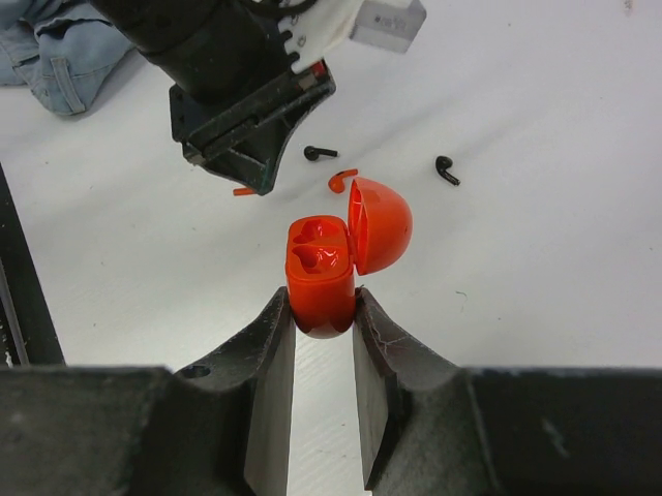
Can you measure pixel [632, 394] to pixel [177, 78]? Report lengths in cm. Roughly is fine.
23 cm.
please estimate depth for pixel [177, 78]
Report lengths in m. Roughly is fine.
0.21 m.
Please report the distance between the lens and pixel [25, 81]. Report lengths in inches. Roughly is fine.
19 in.
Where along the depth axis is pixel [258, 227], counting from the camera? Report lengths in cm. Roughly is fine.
37 cm.
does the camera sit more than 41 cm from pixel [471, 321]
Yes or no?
No.
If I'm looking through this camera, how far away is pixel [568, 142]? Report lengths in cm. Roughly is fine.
37 cm.
